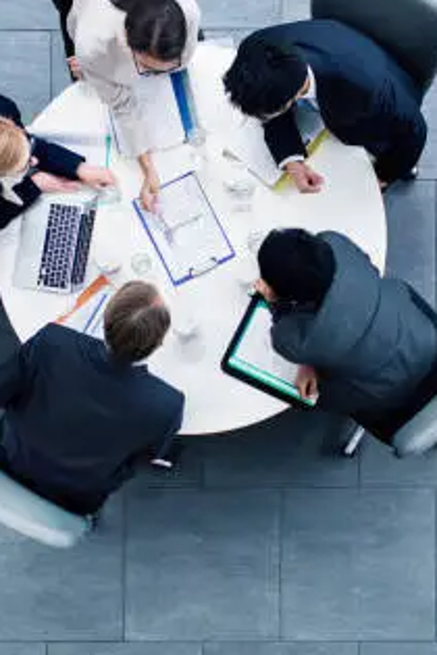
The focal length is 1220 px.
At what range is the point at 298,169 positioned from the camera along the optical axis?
2992 mm

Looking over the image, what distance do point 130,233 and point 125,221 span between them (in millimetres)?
33

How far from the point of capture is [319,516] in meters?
3.72

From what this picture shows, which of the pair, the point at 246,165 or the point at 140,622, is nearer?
the point at 246,165

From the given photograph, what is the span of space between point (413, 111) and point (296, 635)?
1630mm

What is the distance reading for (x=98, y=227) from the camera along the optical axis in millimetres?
3027

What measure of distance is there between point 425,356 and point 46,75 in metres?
1.53

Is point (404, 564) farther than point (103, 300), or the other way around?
point (404, 564)

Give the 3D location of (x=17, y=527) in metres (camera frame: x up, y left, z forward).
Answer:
(-0.48, 0.49, 2.98)

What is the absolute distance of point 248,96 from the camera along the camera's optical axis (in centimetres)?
283

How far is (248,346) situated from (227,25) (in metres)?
1.25

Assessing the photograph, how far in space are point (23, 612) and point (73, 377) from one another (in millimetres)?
1143

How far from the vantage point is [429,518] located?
3722 millimetres

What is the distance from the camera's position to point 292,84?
2.80 meters

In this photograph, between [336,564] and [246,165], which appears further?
[336,564]

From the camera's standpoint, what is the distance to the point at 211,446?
3734 millimetres

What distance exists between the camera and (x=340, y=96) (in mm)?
2952

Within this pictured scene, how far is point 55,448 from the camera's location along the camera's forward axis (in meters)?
3.01

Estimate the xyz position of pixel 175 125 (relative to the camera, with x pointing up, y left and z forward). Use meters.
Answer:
(0.50, 0.11, 3.04)

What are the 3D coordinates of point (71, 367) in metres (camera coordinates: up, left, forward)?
(-0.09, 0.35, 2.88)

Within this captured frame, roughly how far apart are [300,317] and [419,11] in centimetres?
87
